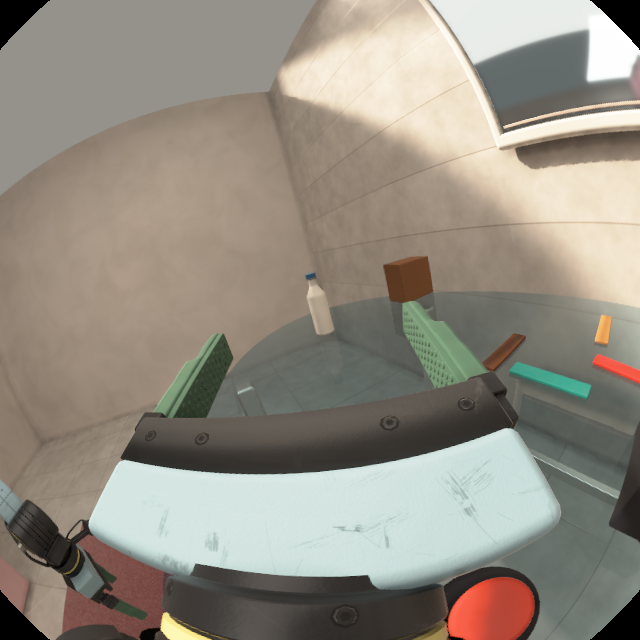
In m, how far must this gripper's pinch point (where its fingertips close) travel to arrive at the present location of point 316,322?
0.490

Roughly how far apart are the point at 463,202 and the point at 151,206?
2.345m

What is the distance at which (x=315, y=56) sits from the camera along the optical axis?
1105 millimetres

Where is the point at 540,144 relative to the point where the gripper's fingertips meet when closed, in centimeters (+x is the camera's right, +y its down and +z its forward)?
(72.3, -57.9, 29.6)

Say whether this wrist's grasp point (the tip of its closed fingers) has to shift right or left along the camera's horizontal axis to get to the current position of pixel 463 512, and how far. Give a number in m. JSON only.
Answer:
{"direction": "right", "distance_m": 0.030}

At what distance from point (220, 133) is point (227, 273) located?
1.426 m

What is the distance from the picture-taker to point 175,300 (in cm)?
199.5

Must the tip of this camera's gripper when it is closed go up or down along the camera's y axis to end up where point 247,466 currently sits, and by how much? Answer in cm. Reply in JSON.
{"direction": "down", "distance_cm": 2.7}

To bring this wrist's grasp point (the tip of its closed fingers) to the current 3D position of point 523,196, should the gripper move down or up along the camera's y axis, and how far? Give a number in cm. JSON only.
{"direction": "up", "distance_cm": 44.0}

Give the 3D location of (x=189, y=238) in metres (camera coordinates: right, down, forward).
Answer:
(-1.157, -0.723, 1.955)

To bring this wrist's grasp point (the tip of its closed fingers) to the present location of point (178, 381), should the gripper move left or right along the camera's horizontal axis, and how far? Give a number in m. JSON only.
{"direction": "left", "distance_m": 0.066}

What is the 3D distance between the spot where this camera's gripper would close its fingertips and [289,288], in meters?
2.299

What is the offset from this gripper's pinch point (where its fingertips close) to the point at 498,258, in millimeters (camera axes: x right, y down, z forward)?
(713, -252, 655)

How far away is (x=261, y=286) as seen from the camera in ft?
7.543

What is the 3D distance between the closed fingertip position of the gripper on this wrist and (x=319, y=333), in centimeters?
49.9

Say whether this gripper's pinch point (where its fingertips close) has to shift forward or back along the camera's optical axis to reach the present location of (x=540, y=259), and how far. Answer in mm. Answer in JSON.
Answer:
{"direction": "forward", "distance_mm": 485}

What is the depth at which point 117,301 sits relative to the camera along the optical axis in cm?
175.9

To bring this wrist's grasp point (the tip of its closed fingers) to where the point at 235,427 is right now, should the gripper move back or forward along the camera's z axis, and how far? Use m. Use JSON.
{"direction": "back", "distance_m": 0.090}

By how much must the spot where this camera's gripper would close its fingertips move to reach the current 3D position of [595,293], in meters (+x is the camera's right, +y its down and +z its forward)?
(0.902, -0.094, 0.311)

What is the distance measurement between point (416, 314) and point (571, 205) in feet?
2.915
